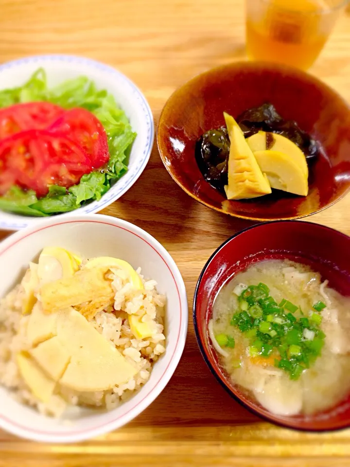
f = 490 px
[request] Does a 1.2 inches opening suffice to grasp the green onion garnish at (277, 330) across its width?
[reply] no
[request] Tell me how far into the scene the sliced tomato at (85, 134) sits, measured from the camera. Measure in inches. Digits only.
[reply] 14.4
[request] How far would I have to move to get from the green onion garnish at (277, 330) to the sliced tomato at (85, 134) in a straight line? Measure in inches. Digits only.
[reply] 7.8
